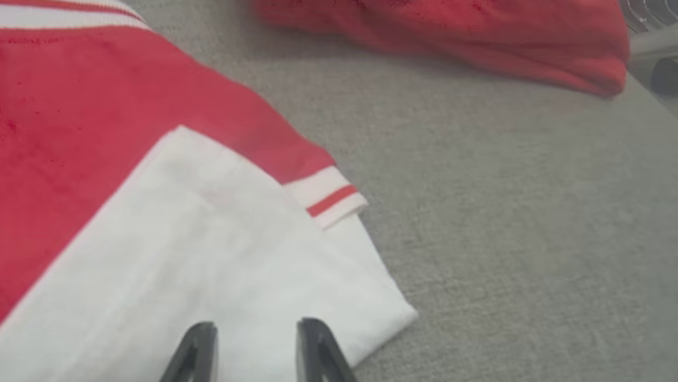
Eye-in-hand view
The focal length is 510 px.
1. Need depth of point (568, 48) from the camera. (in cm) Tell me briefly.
The camera sees point (568, 48) at a depth of 22.0 centimetres.
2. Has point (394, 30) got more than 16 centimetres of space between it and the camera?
yes
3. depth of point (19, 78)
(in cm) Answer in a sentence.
The distance between the camera and point (19, 78) comes out to 14.4 centimetres.
